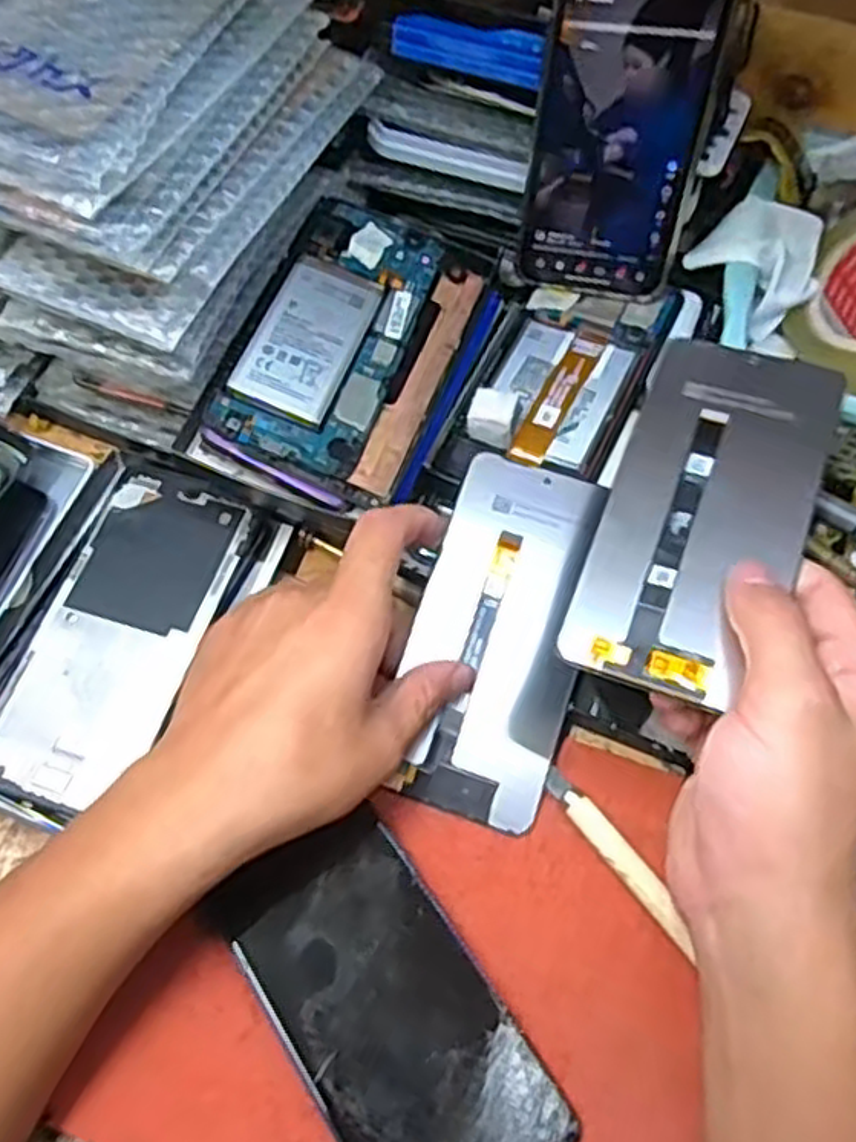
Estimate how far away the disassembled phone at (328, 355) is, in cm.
44.0
